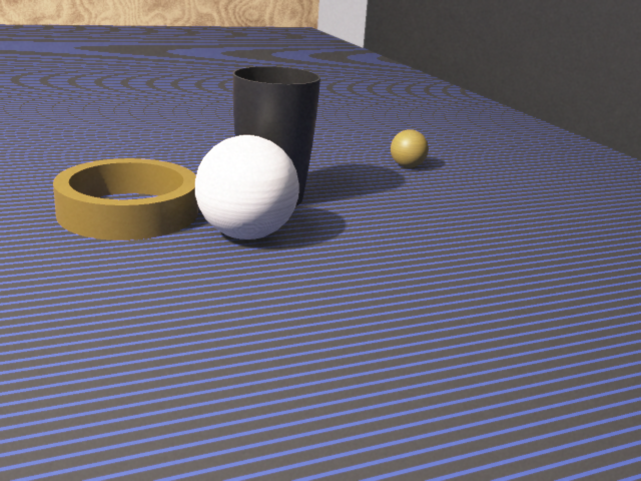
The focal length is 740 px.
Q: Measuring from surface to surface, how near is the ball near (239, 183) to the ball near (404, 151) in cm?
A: 16.3
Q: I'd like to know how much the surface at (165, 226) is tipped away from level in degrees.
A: 90
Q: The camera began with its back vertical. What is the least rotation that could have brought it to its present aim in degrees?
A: 24
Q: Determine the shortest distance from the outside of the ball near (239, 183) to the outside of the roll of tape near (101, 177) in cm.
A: 0.9
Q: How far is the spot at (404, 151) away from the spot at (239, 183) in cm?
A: 22.4
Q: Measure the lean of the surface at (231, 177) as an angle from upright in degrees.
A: 27
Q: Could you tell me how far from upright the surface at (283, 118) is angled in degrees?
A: 3
